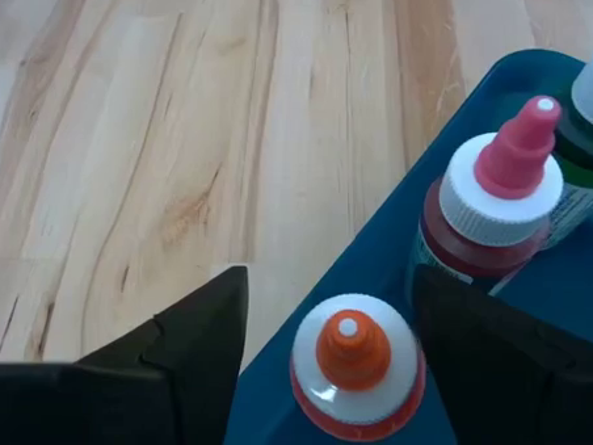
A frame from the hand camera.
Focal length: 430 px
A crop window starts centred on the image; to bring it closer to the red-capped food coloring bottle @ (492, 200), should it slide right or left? right
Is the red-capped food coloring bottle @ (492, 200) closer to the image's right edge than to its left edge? yes
